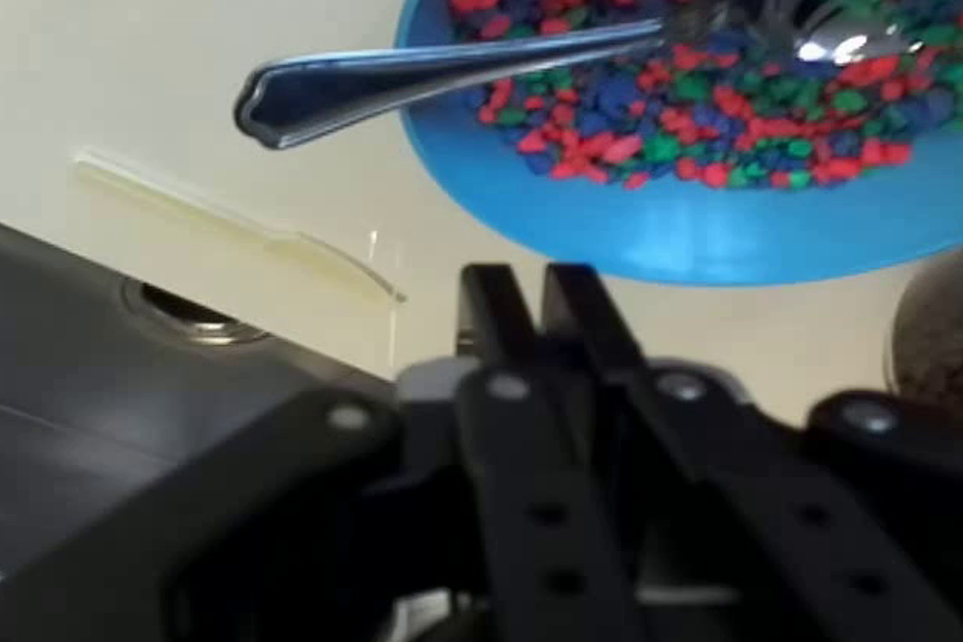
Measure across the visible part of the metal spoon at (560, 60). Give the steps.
Real size: about 15.7 cm
Edges: (235, 109), (868, 14)
Size in pixels = sqrt((868 - 235)^2 + (109 - 14)^2) = 640 px
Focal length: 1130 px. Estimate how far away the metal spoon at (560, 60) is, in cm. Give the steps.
Distance from the camera = focal length * real size / size in pixels = 1130 * 15.7 / 640 = 27.7 cm
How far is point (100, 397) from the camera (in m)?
0.621
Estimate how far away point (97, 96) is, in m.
0.396
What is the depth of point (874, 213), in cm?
32.0
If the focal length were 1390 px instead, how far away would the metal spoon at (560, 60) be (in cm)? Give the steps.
Distance from the camera = focal length * real size / size in pixels = 1390 * 15.7 / 640 = 34.1 cm
